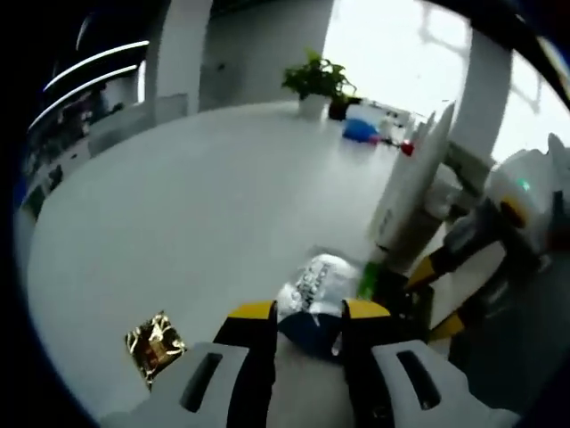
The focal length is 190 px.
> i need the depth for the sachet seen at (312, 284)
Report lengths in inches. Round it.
7 inches.
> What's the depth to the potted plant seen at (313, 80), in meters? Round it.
0.74 meters.
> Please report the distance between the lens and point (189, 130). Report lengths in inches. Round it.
22 inches.
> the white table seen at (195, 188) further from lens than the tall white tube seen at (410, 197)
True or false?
True.
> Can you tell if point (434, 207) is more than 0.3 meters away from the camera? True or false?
False.
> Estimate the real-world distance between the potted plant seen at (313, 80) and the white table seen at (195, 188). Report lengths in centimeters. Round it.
81 centimeters.
